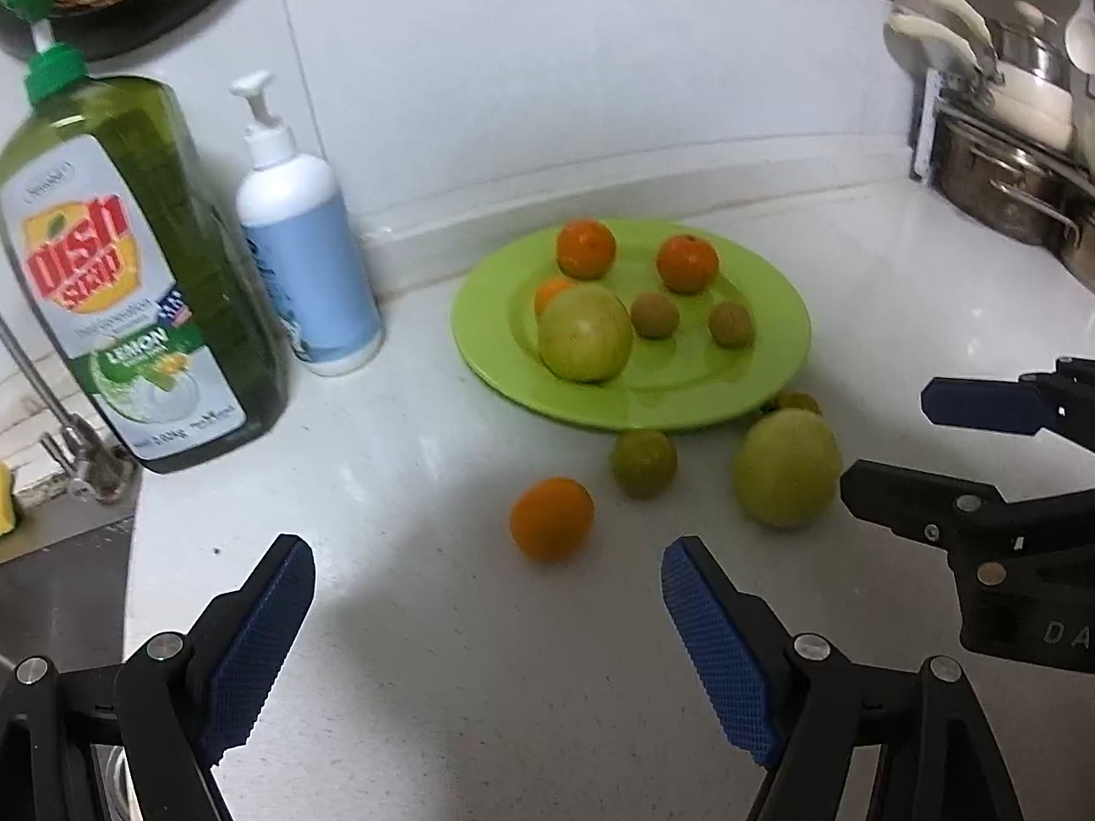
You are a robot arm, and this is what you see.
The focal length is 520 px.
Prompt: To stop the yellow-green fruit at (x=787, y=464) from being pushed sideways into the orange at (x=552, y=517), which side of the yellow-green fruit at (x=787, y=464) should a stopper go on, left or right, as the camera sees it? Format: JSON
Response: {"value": "left"}

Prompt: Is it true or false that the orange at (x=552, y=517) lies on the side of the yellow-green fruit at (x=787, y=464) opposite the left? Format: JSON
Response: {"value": "false"}

